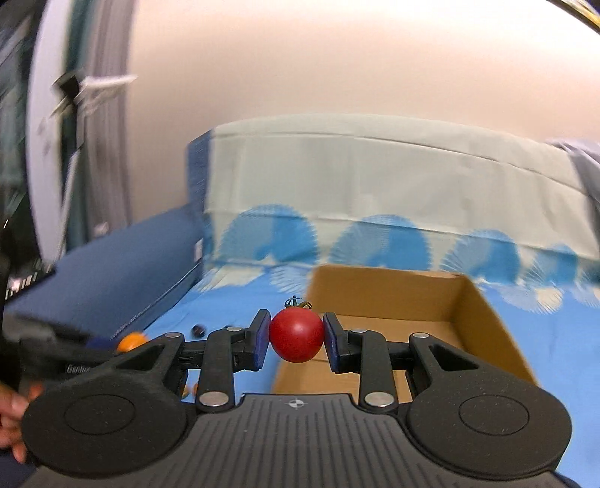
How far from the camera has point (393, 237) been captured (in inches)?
26.82

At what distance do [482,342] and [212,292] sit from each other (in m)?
0.565

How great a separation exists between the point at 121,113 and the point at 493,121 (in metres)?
1.381

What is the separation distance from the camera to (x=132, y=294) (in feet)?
1.551

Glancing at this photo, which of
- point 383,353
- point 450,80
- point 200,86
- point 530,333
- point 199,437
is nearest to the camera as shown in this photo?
point 199,437

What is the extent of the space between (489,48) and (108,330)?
4.340 ft

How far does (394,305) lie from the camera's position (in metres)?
0.488

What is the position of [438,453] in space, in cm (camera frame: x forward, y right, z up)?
(3.6, 2.6, -3.7)

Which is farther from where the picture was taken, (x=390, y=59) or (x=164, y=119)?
(x=164, y=119)

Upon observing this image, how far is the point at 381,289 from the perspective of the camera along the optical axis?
48.2cm

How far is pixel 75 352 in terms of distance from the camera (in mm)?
160

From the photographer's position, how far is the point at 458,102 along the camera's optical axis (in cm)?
70.0

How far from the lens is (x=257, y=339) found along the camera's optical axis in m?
0.110

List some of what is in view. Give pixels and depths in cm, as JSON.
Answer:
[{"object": "red tomato", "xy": [296, 335], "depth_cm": 13.1}, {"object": "box", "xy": [488, 323], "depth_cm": 33.4}]

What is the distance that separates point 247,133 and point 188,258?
373 millimetres

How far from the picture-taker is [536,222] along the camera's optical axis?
1.938ft

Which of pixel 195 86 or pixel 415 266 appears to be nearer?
pixel 415 266

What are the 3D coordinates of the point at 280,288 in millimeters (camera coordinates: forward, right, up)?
(659, -38, -88)
